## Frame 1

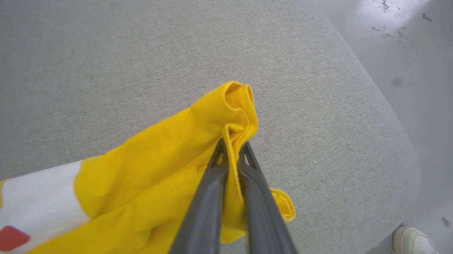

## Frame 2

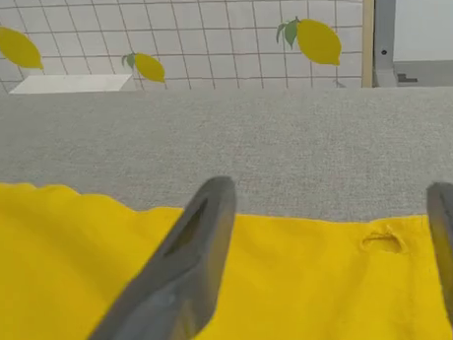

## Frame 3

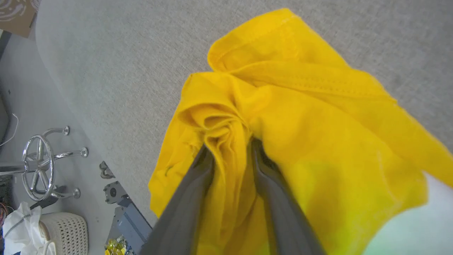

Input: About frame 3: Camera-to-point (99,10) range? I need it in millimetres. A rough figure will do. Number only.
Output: 170
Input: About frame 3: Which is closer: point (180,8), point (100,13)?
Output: point (180,8)
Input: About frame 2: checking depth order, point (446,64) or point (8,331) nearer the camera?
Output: point (8,331)
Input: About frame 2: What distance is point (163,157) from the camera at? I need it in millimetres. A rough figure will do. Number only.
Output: 341
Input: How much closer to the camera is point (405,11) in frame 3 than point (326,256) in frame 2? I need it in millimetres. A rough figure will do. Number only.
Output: 157
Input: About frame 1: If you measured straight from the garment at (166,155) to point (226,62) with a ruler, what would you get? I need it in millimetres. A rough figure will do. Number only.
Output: 116
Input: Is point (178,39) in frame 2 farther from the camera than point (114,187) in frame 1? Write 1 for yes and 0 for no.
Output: 1
